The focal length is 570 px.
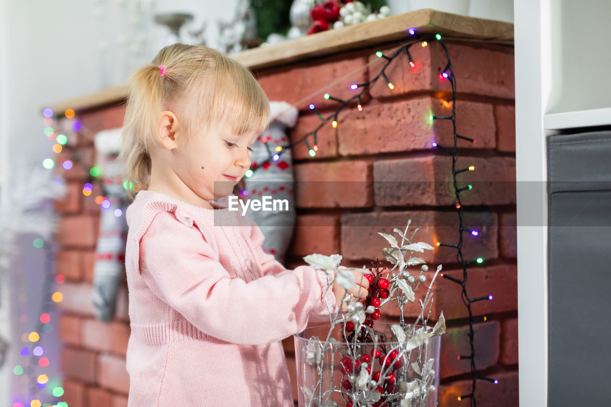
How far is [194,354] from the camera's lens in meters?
0.84

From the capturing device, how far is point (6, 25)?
189cm

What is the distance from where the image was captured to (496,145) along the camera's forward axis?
1062mm

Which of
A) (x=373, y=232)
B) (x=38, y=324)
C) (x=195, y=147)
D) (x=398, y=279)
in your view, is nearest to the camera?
(x=398, y=279)

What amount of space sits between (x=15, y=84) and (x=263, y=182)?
1230mm

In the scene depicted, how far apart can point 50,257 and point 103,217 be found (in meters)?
0.43

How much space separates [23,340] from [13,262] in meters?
0.27

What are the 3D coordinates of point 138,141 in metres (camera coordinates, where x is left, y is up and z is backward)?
(0.27, 0.10, -0.94)

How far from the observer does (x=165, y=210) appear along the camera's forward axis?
33.0 inches

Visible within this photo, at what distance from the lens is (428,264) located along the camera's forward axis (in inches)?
38.0

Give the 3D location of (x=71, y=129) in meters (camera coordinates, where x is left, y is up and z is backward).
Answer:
(0.76, 0.24, -1.86)

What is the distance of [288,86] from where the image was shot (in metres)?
1.19

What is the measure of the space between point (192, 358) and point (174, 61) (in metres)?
0.45

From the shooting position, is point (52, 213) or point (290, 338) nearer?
point (290, 338)

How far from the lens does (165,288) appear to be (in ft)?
2.54

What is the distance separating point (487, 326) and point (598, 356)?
345 millimetres

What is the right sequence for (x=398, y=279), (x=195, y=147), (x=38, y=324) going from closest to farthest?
1. (x=398, y=279)
2. (x=195, y=147)
3. (x=38, y=324)

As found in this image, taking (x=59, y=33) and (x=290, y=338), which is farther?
(x=59, y=33)

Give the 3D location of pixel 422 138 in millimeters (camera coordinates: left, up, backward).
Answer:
(-194, 109, -951)

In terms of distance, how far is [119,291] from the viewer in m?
1.64

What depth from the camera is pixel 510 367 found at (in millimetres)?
1087

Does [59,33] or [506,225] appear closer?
[506,225]

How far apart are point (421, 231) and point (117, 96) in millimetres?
1013
